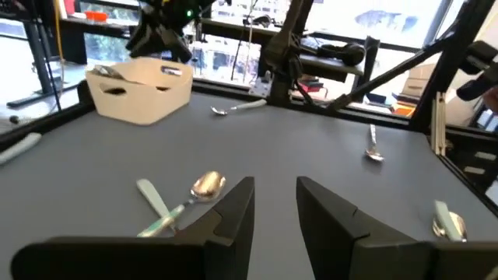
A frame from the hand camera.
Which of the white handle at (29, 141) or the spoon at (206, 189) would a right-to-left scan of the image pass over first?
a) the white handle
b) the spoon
b
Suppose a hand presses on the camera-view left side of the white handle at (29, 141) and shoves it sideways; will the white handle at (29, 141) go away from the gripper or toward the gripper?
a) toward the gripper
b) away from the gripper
a
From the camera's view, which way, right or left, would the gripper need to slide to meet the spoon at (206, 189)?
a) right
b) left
b
